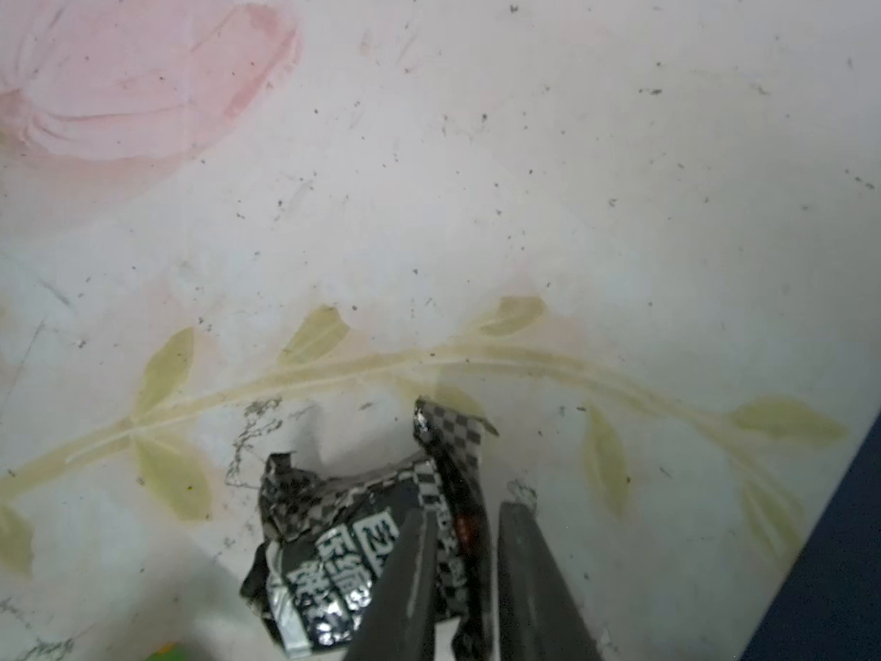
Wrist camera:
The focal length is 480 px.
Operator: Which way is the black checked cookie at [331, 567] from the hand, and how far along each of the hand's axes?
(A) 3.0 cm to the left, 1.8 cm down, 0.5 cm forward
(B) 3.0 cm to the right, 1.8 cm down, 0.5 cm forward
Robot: (A) 3.0 cm to the left, 1.8 cm down, 0.5 cm forward
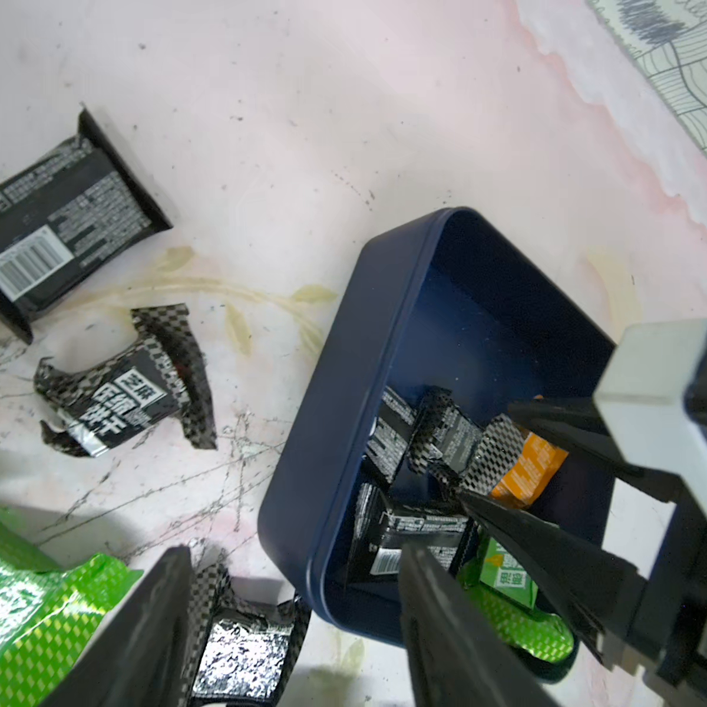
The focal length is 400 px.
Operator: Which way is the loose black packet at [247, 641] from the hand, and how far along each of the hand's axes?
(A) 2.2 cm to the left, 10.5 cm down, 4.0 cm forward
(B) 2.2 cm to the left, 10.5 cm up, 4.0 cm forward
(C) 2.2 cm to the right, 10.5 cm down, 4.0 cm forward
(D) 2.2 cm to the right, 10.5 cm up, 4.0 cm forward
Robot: (A) 2.2 cm to the left, 10.5 cm down, 4.0 cm forward
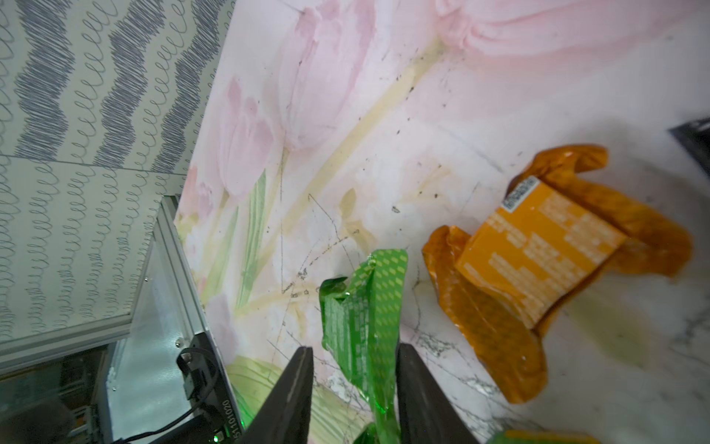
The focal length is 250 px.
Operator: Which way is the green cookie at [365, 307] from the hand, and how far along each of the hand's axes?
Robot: 0.6 cm to the right, 0.4 cm up, 2.1 cm forward
